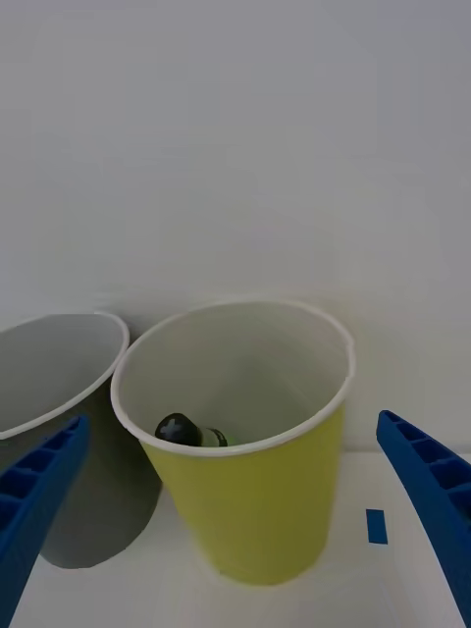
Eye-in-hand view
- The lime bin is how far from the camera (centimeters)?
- 30.6 centimeters
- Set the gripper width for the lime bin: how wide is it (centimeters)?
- 18.8 centimeters
